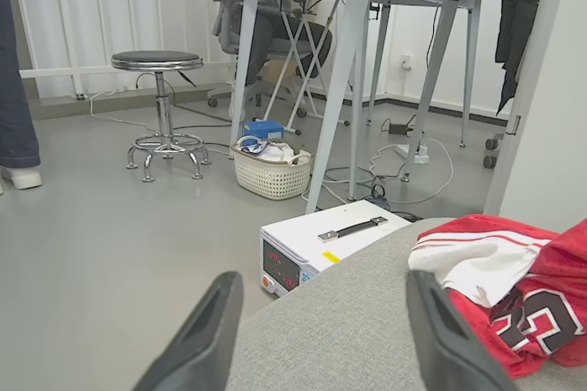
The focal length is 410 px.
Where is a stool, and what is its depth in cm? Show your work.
Position in the image: (166, 143)
Endpoints: (155, 50), (164, 158)
Size in the image = √((164 − 155)² + (158 − 50)²) = 108 px
Physical size ≈ 40.1 cm
Depth = focal length × physical size / size in the image = 410 × 40.1 / 108 = 152.2 cm
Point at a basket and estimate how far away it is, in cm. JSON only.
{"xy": [275, 179], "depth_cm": 146.7}
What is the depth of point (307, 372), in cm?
31.3
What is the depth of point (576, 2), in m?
0.592
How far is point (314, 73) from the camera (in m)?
2.663
